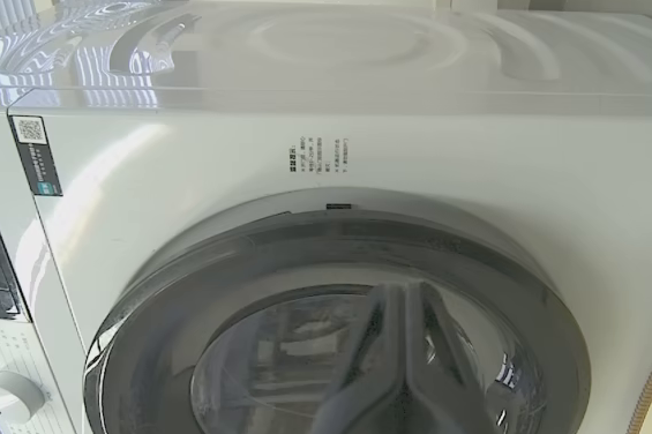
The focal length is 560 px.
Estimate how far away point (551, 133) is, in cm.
41.5
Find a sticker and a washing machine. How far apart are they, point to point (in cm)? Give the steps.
Sticker: pixel (30, 134), depth ~ 39.7 cm
Washing machine: pixel (173, 169), depth ~ 41.2 cm
Offset across the image ~ 10.1 cm
Depth offset = 41.2 - 39.7 = 1.5 cm
Straight-line distance = sqrt(offset across the image**2 + depth offset**2) = sqrt(10.1**2 + 1.5**2) = 10.2 cm
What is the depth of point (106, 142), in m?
0.400
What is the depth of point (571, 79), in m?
0.482
